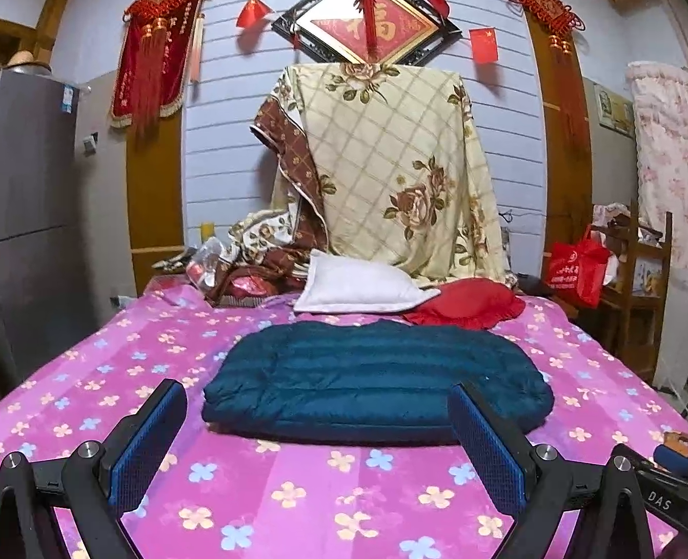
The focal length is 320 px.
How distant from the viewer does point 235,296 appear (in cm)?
107.5

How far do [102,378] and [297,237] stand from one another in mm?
859

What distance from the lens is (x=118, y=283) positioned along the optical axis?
4.696ft

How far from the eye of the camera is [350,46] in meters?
1.162

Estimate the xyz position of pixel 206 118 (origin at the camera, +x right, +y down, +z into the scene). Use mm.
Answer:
(-626, -775, 1252)

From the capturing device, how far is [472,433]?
8.9 cm

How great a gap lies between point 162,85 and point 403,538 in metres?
1.773

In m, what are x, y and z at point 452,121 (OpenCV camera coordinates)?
(0.455, -0.648, 1.127)

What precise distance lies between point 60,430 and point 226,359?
34.6cm

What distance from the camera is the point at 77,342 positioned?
1127mm

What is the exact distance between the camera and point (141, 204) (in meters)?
1.308

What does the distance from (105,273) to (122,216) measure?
0.360 metres

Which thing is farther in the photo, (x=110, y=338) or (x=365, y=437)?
(x=110, y=338)

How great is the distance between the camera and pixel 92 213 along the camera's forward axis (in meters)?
1.330

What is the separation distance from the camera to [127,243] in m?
1.369

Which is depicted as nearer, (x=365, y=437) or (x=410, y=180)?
(x=365, y=437)

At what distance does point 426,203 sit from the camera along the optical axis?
1184 mm

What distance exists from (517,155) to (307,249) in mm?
1113

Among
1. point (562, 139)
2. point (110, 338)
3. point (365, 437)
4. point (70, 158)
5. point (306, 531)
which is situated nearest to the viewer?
point (306, 531)

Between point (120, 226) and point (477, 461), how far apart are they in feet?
5.857

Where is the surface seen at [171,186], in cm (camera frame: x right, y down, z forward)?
(-80.5, -45.6, 129.4)

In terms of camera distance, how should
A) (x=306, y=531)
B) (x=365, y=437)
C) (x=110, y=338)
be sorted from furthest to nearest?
(x=110, y=338) → (x=365, y=437) → (x=306, y=531)
